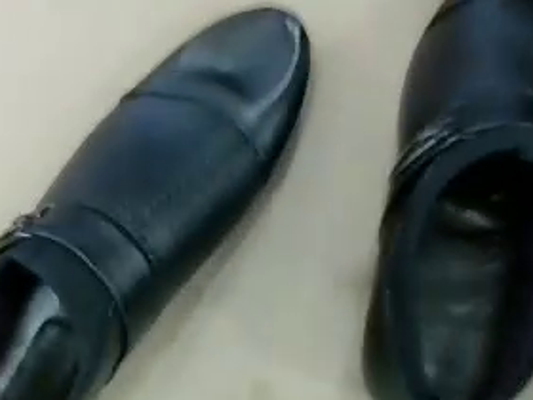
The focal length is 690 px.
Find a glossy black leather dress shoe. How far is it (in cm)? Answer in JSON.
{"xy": [78, 277], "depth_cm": 26.3}
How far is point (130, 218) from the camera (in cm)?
28.3
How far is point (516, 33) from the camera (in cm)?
27.8
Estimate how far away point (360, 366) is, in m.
0.347
